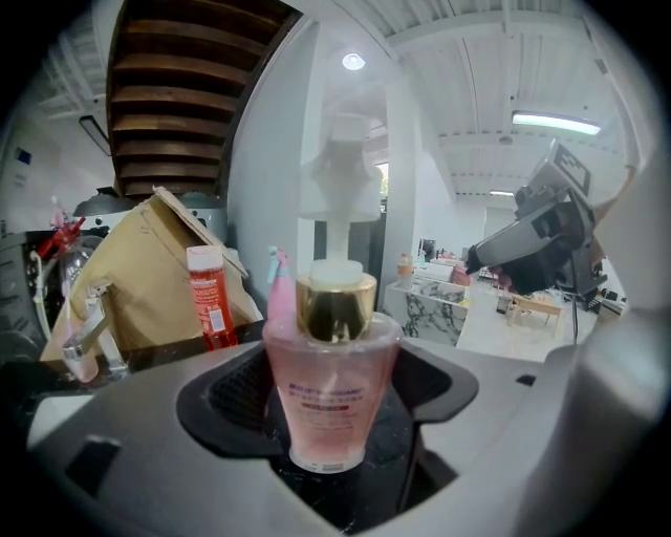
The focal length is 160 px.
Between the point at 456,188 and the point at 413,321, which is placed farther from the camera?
the point at 456,188

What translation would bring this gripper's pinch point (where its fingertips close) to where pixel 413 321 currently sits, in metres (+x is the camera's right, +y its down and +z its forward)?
(0.441, 0.262, 0.691)

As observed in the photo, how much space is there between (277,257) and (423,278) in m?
1.169

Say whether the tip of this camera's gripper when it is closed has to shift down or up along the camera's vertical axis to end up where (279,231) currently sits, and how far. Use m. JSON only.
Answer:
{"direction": "up", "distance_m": 0.233}

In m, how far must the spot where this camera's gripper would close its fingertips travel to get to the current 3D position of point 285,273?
0.279

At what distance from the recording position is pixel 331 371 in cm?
7.7

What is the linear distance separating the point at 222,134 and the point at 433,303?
2.226 meters

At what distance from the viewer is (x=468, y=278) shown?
2587mm

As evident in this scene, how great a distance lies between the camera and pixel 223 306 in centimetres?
23.6

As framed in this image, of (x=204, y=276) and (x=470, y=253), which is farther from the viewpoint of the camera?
(x=204, y=276)

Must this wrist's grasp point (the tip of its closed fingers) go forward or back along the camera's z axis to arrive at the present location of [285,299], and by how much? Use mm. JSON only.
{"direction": "forward", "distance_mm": 243}

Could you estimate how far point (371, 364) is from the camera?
8.0 centimetres

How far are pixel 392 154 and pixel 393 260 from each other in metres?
0.910

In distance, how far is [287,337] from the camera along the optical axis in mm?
84

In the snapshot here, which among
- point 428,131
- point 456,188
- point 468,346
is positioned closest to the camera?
point 468,346

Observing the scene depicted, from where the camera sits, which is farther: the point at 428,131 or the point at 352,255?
the point at 428,131

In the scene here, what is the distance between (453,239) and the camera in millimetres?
4790

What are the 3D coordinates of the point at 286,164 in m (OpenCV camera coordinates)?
(-0.233, -0.506, 0.692)

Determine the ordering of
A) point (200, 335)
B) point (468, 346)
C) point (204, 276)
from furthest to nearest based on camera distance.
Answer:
1. point (468, 346)
2. point (200, 335)
3. point (204, 276)

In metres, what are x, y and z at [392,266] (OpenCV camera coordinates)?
(0.502, 0.014, 1.289)

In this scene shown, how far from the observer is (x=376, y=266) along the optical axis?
1391 mm

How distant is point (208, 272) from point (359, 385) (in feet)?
0.839

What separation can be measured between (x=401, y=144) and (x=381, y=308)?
1459 millimetres

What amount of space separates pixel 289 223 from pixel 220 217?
31.29 inches

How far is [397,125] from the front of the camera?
1.039 meters

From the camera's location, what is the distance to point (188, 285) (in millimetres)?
251

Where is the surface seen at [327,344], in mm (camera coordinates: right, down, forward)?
(-3, 43, 80)
